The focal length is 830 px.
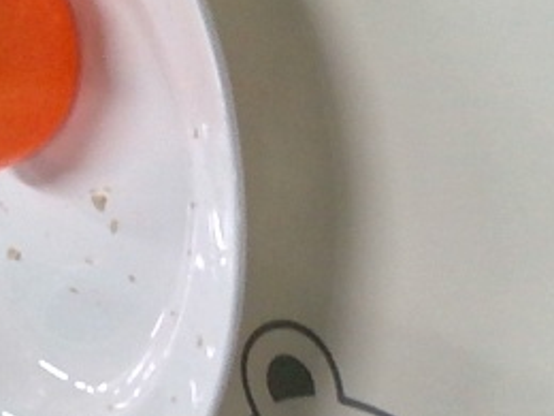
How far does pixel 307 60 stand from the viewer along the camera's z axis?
200 millimetres

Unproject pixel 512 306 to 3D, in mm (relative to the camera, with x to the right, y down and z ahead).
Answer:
(50, 21, 173)

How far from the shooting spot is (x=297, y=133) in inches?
8.10

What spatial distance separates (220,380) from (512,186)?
0.260 ft

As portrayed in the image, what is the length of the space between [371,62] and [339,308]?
6.0 centimetres

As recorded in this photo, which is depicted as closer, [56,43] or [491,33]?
[491,33]

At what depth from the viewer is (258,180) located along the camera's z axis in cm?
21.6

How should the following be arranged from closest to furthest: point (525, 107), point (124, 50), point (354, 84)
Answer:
point (525, 107), point (354, 84), point (124, 50)

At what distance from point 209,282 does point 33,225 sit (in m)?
0.097

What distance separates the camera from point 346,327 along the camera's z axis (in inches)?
8.01

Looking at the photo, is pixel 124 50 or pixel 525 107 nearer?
pixel 525 107

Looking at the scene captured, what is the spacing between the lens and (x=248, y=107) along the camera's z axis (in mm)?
215

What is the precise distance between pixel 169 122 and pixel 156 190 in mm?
20

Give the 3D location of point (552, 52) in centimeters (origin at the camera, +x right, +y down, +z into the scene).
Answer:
(5.4, -3.0, 16.0)

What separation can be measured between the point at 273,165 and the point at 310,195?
0.044 feet

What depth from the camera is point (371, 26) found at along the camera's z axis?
0.615 ft

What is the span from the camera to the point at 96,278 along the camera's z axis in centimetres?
25.4

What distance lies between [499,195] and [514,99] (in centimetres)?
2.0

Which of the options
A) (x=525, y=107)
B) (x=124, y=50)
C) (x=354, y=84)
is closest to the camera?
(x=525, y=107)

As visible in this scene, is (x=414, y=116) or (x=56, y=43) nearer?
(x=414, y=116)

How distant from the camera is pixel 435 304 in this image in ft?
0.609

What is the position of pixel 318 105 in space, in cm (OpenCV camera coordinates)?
(1.0, -2.5, 20.0)

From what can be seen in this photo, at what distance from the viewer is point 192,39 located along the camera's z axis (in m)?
0.189
